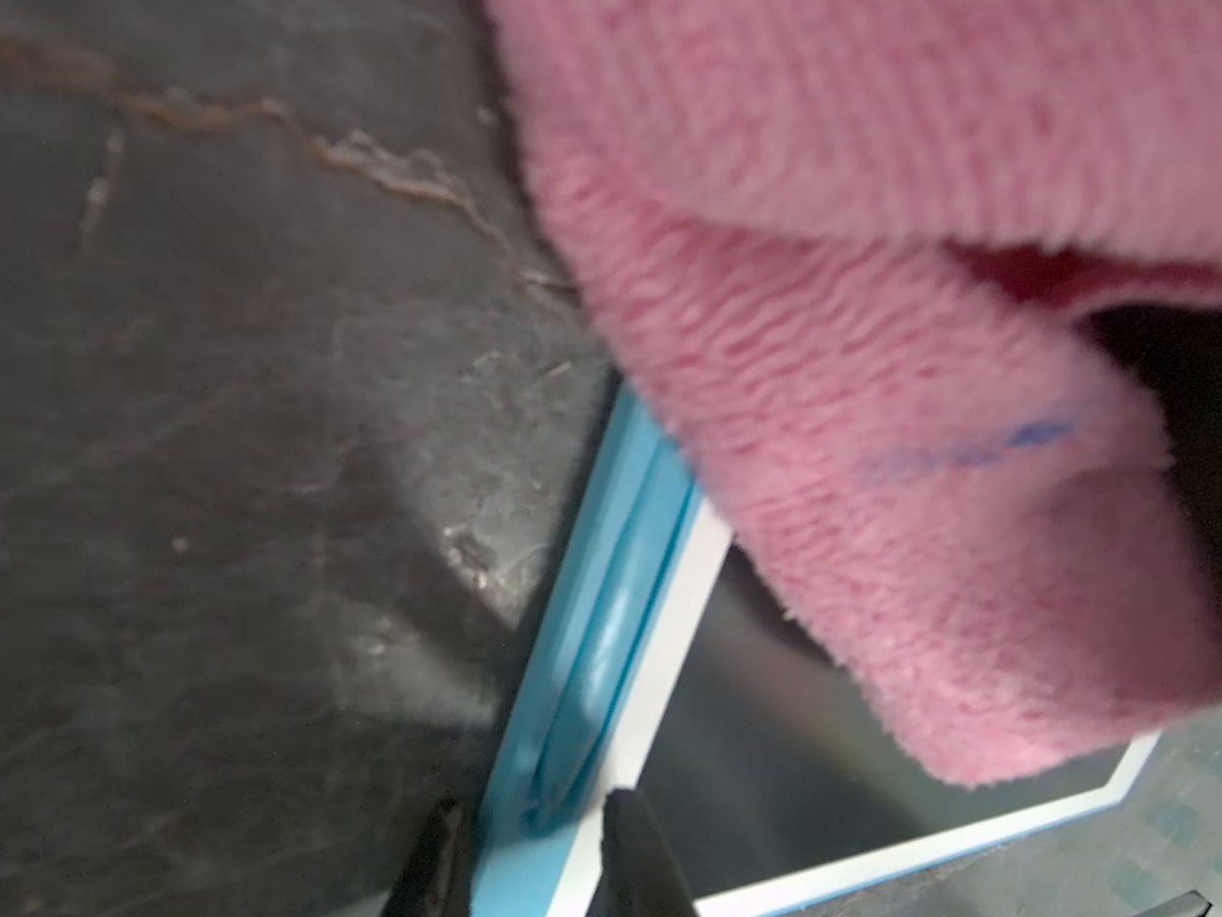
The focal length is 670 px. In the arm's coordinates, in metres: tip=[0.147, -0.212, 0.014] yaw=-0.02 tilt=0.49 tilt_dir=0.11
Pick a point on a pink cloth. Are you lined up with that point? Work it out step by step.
Pink cloth: at (908, 120)
Where the gripper would land: (518, 825)
Error right in the image ≈ 0.019 m
Error up in the image ≈ 0.086 m
Image right, in the arm's axes = (cos(yaw), sin(yaw)) = (cos(-0.02), sin(-0.02)) = (1.000, -0.020)
Image up, in the arm's axes = (-sin(yaw), cos(yaw)) = (0.020, 1.000)
Move = error right · image right + error up · image up = 0.019 · (1.000, -0.020) + 0.086 · (0.020, 1.000) = (0.021, 0.086) m
Goal = tip + move = (0.147, -0.212) + (0.021, 0.086) = (0.168, -0.126) m
Distance to move = √(0.021² + 0.086²) = 0.089 m
Lined up (within 0.02 m)? 0.089 ≥ 0.02, so no
